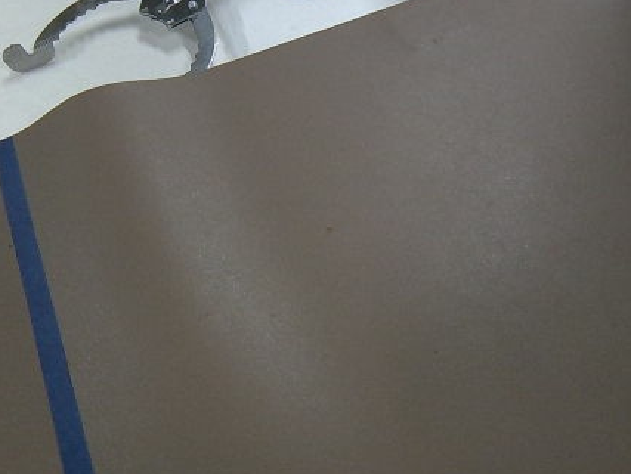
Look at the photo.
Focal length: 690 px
From this vantage point, how far off is the spot at pixel column 504, row 468? Roughly is fine. Tell me briefly. -> About 24 centimetres.
From this vantage point, how far off is the spot at pixel column 39, row 377? Roughly is fine. Tell me briefly. -> About 28 centimetres.
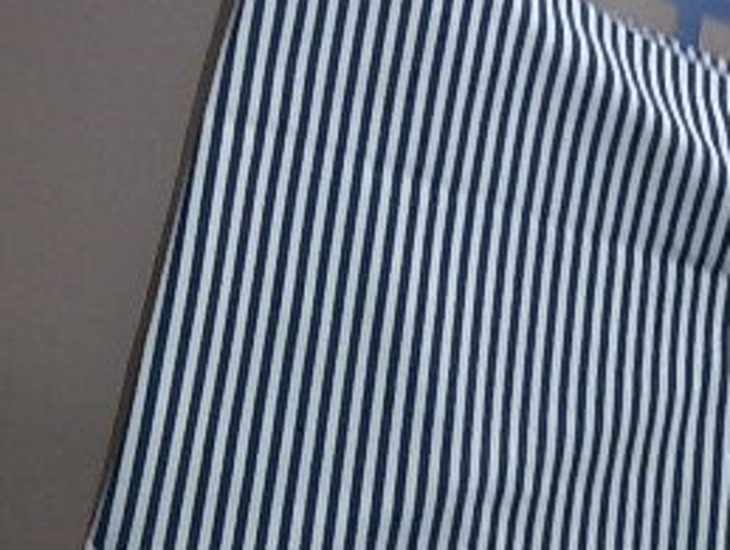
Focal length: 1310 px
From this vantage point, how far off is the spot at pixel column 613, row 46? Roughly is fine. Tell me briefly. -> About 43 centimetres.
From this vantage point, how far off is the spot at pixel column 466, row 243? Roughly is fine. Tell me briefly. -> About 40 centimetres.
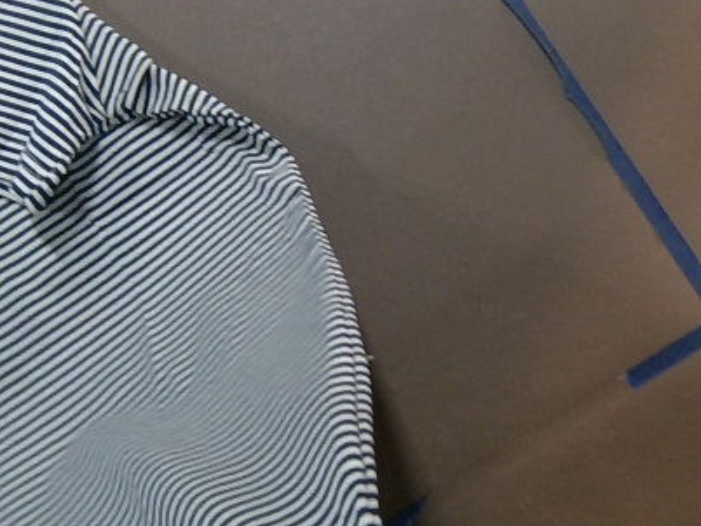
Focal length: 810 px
From this vantage point, how far off is the spot at pixel column 537, row 300? Roughly is fine. Tell me briefly. -> About 41 centimetres.
From this vantage point, how far off is the spot at pixel column 70, row 6? Roughly is fine. Tell me briefly. -> About 45 centimetres.
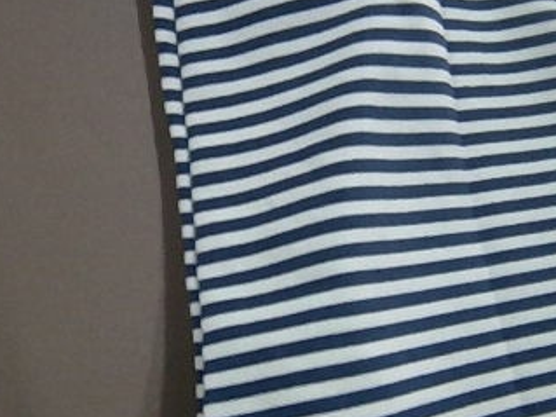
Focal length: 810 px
From this vantage point, how far off is the spot at pixel column 504, row 281? Roughly is fine. Tell me briefly. -> About 21 centimetres.
From this vantage point, how far off is the spot at pixel column 298, row 96? Roughly is fine. Tell me briefly. -> About 20 centimetres.
